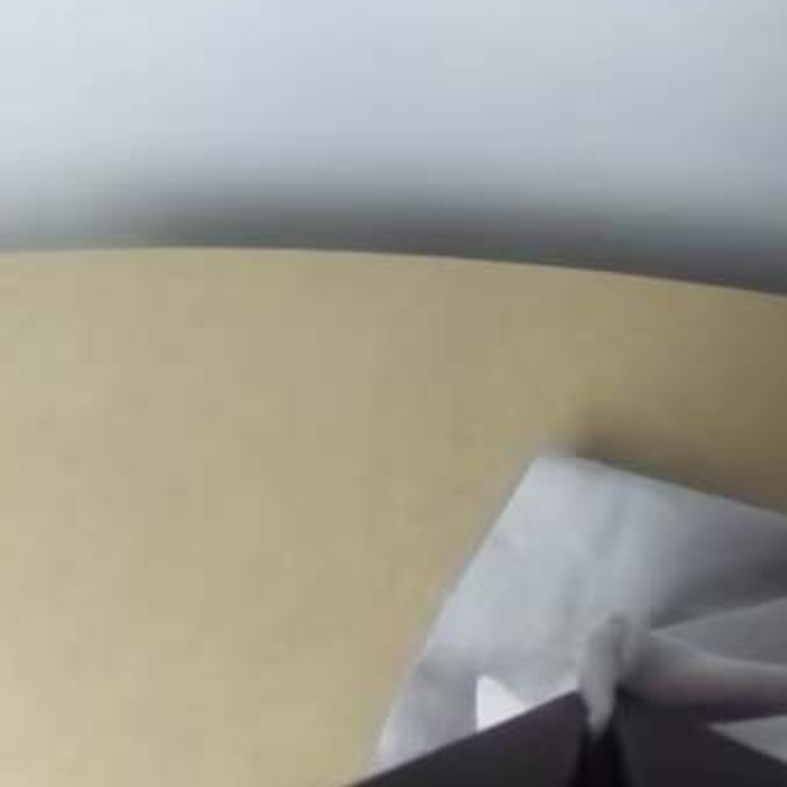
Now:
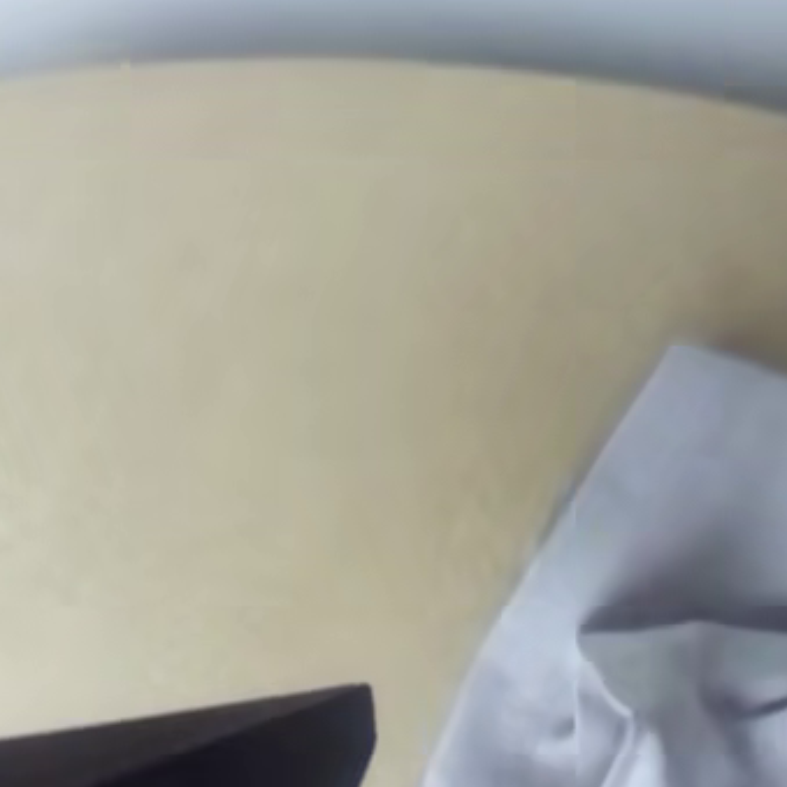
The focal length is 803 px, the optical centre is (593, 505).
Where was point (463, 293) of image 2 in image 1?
[403, 430]
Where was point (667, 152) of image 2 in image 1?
[552, 319]
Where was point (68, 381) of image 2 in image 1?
[122, 488]
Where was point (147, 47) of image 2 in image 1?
[154, 217]
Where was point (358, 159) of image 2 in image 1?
[329, 331]
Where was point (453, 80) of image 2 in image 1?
[397, 268]
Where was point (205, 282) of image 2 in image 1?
[222, 420]
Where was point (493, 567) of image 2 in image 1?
[424, 616]
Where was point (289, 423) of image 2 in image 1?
[283, 520]
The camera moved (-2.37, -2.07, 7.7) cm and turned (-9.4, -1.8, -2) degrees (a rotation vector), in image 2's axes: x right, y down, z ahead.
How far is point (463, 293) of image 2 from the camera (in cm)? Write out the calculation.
Match in image 1: (403, 430)
Lens distortion: small
Without the rotation = (403, 430) rotated by (9.4, 1.8, 2) degrees = (429, 288)
Disparity in x = 429 - 463 = -34 px
Pixels from centre = 429 - 593 = -164 px
Depth = (focal length · move right - pixels from centre · move ahead) / disparity = (803 · (-2.37) - (-164) · 7.7) / (-34) = (-1903.11 - (-1262.8)) / (-34) = -640.31 / (-34) = 18.8 cm
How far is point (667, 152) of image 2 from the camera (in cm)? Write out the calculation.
Match in image 1: (552, 319)
Lens distortion: too large to triangulate
Depth by eye ≈ 20.9 cm
